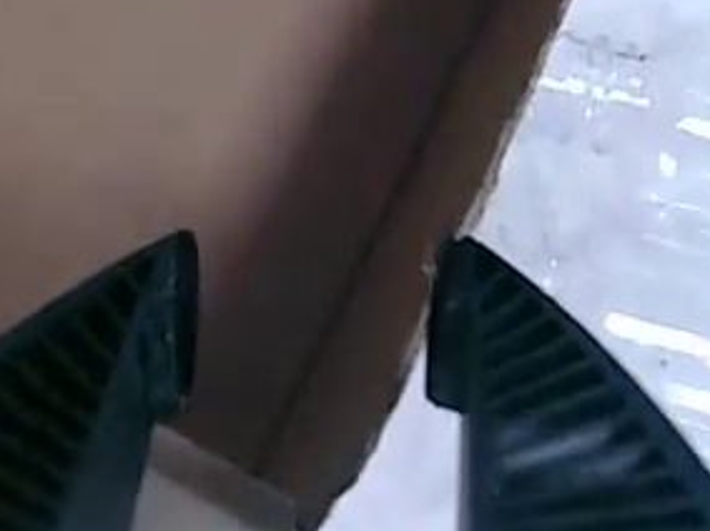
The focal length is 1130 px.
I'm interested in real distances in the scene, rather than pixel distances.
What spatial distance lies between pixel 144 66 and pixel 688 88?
0.113 m

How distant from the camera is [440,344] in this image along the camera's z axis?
12.6 cm

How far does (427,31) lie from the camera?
0.734 ft

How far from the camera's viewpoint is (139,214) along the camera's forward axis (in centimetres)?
19.1

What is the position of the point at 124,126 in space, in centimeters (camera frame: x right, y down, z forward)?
(-4.1, -2.4, 19.7)

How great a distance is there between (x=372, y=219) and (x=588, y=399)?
10.0cm

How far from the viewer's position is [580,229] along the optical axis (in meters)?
0.217

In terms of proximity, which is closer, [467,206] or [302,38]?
[467,206]

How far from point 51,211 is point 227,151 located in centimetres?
3.3

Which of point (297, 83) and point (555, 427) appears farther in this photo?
point (297, 83)

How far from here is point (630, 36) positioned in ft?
0.788

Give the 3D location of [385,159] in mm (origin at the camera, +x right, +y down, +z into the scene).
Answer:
(6, -20, 209)

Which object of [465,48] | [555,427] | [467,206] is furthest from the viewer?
[465,48]

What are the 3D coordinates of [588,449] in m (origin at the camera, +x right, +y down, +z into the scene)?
(0.020, 0.015, 0.101)

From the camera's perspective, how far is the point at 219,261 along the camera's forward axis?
0.629 feet

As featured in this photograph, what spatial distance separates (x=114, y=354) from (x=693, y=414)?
12.6cm

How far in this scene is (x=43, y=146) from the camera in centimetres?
19.1

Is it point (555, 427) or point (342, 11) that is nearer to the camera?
point (555, 427)

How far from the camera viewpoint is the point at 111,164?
19.3cm

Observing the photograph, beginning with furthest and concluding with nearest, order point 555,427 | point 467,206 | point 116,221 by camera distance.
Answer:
point 116,221 > point 467,206 > point 555,427

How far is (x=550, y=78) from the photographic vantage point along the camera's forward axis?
231 millimetres

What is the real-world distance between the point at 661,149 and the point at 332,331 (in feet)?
0.272

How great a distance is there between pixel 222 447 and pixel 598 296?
7.6 cm
